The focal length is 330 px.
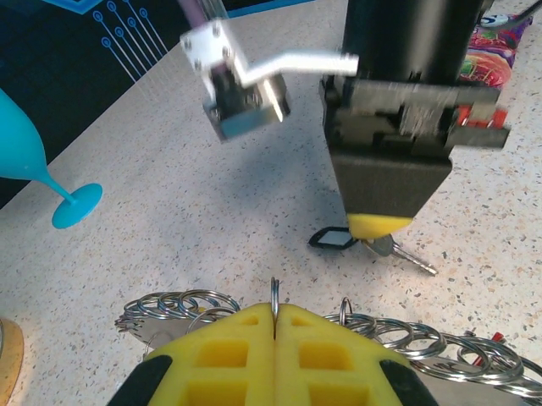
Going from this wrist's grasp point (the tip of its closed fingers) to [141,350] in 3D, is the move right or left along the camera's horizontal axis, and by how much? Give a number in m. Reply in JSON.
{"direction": "left", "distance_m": 0.101}

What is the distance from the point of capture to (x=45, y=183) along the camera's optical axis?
39.3cm

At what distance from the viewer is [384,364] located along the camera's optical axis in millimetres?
62

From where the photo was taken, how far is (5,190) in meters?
0.511

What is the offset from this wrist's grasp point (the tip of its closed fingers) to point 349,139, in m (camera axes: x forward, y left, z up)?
(0.066, -0.037, 0.065)

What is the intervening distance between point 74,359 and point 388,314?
0.253 meters

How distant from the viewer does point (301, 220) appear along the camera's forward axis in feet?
0.915

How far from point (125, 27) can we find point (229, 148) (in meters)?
0.435

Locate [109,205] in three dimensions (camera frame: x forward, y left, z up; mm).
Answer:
(401, 197, -4)

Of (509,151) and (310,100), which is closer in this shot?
(509,151)

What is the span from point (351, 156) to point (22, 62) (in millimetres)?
584

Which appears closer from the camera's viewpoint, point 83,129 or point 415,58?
point 415,58

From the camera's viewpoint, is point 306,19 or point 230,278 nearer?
point 230,278

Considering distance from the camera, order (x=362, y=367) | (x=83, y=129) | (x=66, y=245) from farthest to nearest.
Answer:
(x=83, y=129)
(x=66, y=245)
(x=362, y=367)

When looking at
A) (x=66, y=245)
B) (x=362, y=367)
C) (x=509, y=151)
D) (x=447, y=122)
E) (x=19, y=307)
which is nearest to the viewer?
(x=362, y=367)

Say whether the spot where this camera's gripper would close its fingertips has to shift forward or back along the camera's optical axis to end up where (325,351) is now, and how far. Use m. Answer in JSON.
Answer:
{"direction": "back", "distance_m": 0.020}

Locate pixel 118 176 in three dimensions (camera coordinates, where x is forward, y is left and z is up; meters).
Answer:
(0.439, 0.203, 0.035)

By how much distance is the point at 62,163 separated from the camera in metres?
0.536

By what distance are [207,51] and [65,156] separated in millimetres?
515

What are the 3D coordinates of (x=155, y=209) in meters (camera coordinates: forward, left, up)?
(0.363, 0.127, -0.008)

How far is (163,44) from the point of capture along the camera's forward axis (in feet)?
2.309

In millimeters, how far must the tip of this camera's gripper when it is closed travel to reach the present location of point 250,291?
164

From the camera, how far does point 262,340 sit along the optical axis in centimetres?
7.1

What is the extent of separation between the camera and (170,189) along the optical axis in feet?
1.237

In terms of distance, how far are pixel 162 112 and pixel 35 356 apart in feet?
1.201

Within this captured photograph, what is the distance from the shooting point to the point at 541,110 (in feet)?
0.863

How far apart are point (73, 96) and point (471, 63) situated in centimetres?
59.8
